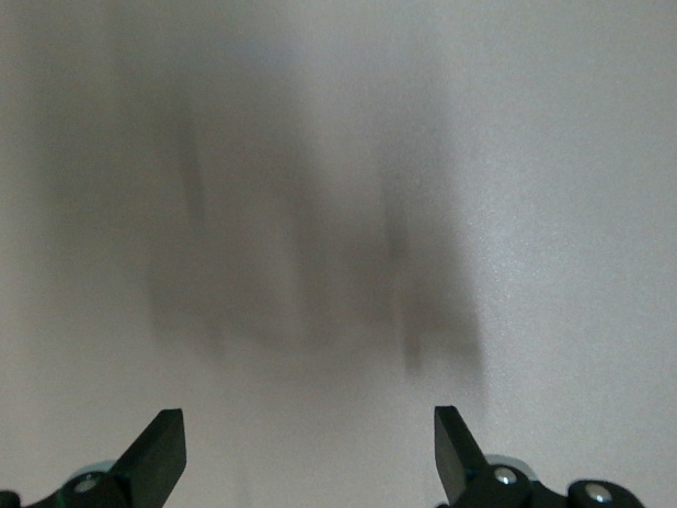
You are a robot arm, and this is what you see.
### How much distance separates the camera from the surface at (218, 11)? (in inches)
8in

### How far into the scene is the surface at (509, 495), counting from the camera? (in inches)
4in

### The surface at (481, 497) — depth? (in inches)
4in

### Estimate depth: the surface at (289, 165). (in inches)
8in

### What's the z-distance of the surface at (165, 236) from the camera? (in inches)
8in

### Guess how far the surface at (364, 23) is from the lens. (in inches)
7in

